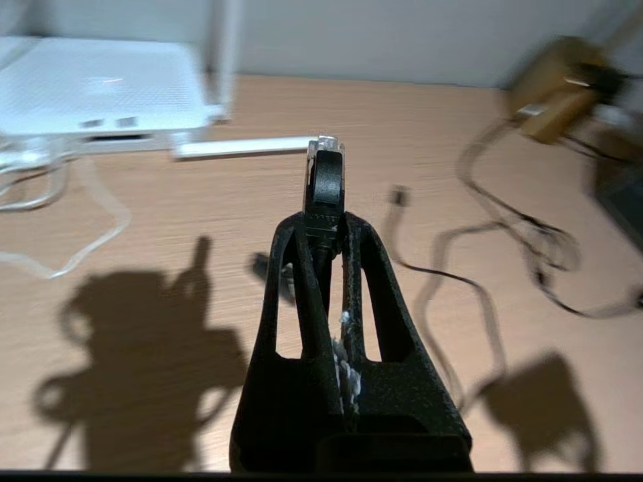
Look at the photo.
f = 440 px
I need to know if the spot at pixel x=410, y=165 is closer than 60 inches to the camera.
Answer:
Yes.
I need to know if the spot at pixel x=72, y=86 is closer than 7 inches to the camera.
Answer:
No.
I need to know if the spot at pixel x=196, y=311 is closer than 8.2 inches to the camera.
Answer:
No.
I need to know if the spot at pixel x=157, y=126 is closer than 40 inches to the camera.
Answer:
Yes.
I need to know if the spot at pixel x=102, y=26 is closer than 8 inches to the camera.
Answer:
No.
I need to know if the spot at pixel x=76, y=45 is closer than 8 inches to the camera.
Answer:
No.
